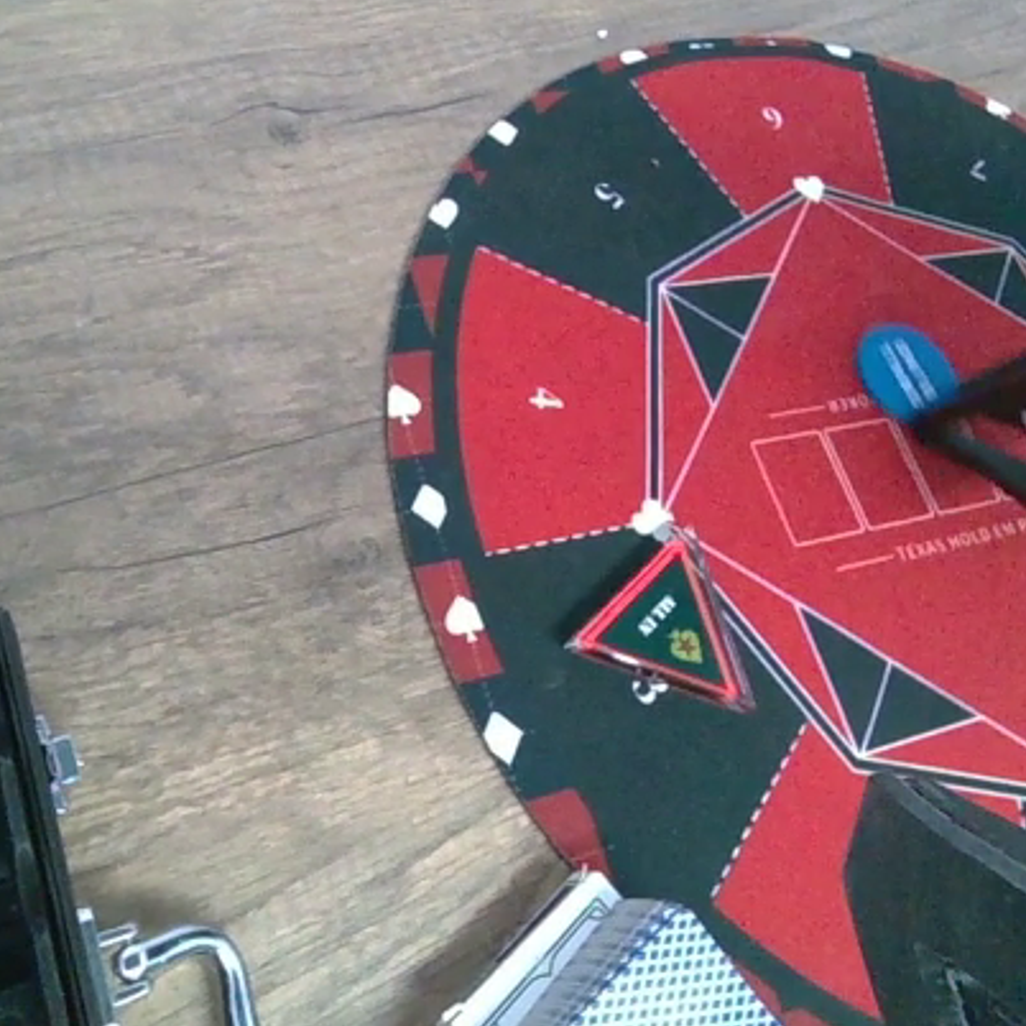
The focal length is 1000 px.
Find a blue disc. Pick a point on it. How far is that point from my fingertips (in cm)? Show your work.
Where the fingertips would meet: at (389, 842), depth ≈ 9.5 cm
Blue disc: at (899, 368), depth ≈ 42.8 cm
Ahead = object depth - fingertip depth = 42.8 - 9.5 = 33.3 cm
Right of the fingertips ≈ 22.2 cm
Down from the fingertips ≈ -8.2 cm
Total distance = √(ahead² + right² + down²) = √(33.3² + 22.2² + (-8.2)²) = 40.9 cm
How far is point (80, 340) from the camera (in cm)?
35.9
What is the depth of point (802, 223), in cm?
46.5
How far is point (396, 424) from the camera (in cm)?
37.2
